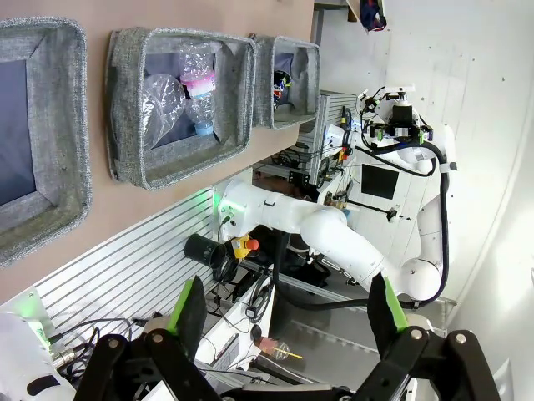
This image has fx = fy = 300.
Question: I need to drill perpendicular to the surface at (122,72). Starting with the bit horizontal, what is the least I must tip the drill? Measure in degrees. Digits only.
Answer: 4

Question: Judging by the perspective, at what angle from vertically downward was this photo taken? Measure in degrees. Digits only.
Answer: 68

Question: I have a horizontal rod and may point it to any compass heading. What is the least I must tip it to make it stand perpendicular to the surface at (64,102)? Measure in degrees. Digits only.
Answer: 5

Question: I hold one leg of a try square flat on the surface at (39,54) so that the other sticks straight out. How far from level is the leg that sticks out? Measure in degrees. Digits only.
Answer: 70

